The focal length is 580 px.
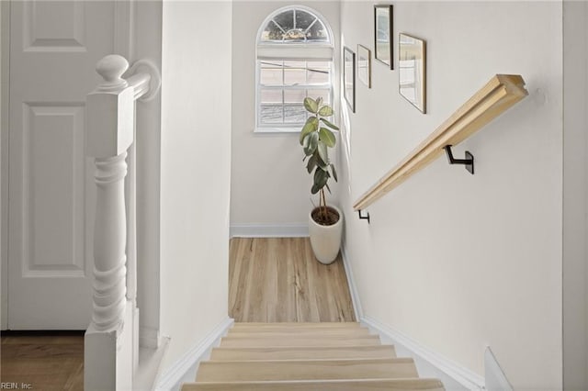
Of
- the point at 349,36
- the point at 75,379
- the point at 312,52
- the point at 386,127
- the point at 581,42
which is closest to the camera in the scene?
the point at 581,42

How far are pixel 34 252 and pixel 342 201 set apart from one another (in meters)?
4.07

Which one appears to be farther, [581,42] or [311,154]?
[311,154]

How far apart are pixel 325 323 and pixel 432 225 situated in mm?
1990

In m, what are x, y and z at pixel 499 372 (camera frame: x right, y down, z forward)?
(0.56, 0.48, 1.57)

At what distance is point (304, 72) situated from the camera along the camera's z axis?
630cm

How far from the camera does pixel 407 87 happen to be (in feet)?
8.41

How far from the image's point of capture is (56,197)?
213 cm

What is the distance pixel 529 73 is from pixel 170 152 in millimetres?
1289

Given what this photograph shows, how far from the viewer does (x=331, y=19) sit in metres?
6.11

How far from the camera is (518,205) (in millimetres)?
1426

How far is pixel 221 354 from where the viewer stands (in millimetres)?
2604

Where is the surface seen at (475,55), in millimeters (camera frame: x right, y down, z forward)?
(540, -417, 1723)

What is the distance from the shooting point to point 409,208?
8.55ft

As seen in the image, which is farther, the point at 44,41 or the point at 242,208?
the point at 242,208

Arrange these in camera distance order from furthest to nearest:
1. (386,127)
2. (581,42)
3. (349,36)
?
(349,36)
(386,127)
(581,42)

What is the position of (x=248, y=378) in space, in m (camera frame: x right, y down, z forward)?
(-0.17, 0.68, 2.15)

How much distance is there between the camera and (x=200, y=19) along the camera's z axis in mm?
2570

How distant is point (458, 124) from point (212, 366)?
1.34 m

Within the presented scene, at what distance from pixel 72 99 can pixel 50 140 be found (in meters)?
0.17

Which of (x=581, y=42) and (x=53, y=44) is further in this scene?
(x=53, y=44)

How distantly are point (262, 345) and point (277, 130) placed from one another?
11.9ft

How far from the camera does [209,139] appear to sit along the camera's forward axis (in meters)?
2.81
